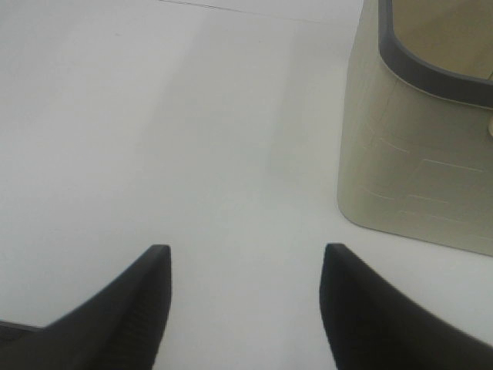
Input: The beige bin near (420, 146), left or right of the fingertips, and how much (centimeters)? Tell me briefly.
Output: My estimate is 14.3 cm to the right.
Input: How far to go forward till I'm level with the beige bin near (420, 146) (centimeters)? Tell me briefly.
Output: Roughly 19.1 cm ahead of the tips.
